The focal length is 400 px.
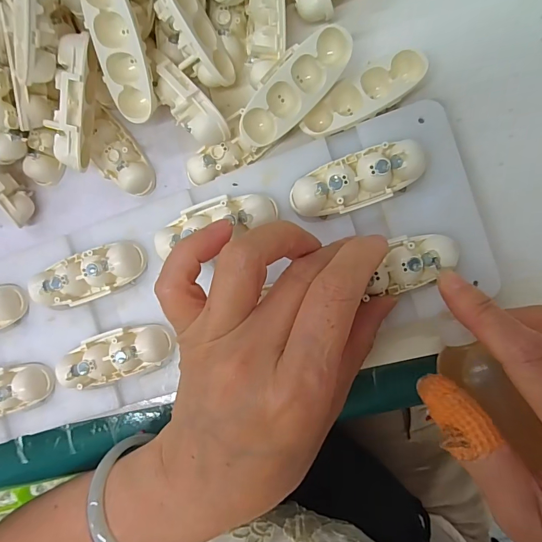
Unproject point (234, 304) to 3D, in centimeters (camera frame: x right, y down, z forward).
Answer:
(-1.3, 1.2, 14.1)

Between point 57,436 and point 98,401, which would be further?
point 57,436

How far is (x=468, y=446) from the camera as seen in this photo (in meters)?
0.154

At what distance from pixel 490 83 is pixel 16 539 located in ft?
1.133

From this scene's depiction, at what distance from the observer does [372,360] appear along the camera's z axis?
0.701 ft

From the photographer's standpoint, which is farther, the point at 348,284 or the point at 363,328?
the point at 363,328

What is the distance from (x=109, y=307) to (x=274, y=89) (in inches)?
5.65

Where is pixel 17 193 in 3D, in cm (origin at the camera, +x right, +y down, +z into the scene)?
(-14.5, -4.4, 22.8)

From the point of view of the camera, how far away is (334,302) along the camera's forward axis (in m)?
0.134

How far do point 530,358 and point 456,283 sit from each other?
3.9 cm

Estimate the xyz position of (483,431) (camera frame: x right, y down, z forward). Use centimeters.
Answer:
(8.2, 6.2, 15.4)

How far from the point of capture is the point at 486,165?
0.664 ft

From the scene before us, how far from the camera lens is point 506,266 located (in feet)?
0.662

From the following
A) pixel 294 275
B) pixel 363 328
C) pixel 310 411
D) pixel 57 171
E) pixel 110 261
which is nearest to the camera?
pixel 310 411

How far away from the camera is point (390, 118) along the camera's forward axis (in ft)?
0.629

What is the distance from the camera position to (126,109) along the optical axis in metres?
0.205

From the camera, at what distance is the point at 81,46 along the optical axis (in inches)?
7.31

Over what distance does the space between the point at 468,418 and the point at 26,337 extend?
0.742ft

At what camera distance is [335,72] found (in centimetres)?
18.6

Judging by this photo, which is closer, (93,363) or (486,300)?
(486,300)

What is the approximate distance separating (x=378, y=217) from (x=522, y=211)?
0.247ft

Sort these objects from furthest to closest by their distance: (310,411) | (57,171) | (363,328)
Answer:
(57,171) → (363,328) → (310,411)

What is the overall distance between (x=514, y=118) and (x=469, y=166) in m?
0.031
